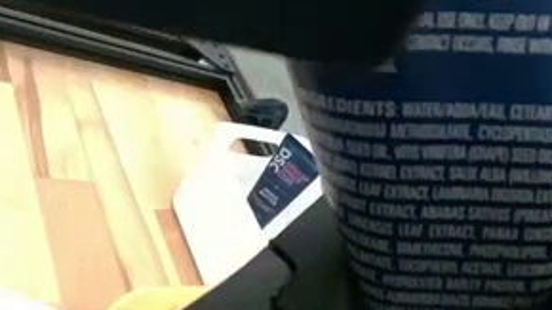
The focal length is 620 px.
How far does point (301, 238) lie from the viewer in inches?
3.09

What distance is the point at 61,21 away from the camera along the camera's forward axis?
64.5cm

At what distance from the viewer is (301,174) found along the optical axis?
55.1 cm

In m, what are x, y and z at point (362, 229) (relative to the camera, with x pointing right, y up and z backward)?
(0.010, -0.008, -0.068)

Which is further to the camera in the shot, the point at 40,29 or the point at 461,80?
the point at 40,29

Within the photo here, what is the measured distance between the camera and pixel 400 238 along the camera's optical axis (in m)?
0.067

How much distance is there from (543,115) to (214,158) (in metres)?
0.470

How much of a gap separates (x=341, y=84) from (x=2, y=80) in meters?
0.557

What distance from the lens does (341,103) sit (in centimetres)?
5.9

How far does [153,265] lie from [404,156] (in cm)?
46.6

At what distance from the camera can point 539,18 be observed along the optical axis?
5.2 centimetres

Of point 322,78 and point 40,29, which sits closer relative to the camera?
point 322,78

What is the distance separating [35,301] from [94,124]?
19.7 centimetres

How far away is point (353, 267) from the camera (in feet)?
0.245

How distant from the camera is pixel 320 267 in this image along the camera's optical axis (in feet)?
0.234

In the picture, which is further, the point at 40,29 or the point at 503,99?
the point at 40,29

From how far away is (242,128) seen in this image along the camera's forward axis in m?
0.553

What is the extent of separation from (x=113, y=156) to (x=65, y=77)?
100 millimetres

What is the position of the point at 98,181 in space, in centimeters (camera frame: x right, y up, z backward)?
(-14.1, -2.0, -53.7)

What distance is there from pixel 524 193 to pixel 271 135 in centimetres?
51.2

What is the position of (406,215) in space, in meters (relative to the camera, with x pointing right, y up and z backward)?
(0.014, -0.006, -0.065)
